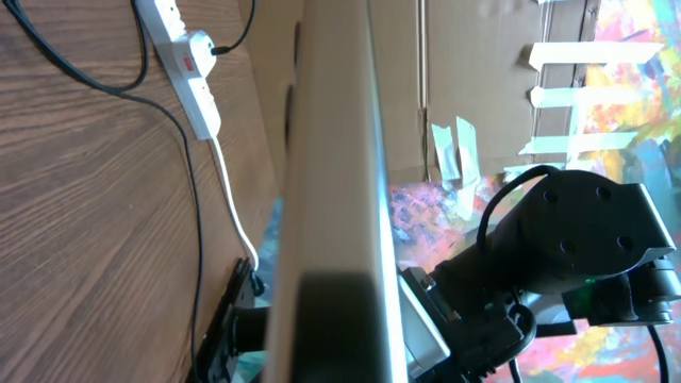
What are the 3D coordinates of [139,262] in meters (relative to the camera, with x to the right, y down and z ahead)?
(-0.213, 0.074, 0.362)

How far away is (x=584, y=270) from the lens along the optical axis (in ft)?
0.540

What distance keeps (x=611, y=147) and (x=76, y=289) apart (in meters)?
1.270

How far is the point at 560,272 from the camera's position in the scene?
174 millimetres

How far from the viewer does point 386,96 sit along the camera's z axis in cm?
92.5

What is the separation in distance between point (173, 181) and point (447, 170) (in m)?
0.787

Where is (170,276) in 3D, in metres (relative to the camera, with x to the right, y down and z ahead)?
(-0.206, 0.101, 0.416)

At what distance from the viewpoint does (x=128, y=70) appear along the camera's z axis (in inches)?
14.83

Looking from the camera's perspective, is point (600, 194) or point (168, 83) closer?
point (600, 194)

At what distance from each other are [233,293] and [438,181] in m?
0.699

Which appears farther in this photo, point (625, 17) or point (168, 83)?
point (625, 17)

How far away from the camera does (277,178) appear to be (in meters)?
1.010

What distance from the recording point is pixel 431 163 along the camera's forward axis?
101.2cm

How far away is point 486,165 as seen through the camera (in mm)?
1028

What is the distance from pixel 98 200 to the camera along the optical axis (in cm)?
31.4

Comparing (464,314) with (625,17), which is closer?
(464,314)

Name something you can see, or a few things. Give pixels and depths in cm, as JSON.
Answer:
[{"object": "red switch", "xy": [188, 62], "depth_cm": 43.6}]

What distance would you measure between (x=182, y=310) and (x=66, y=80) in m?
0.285
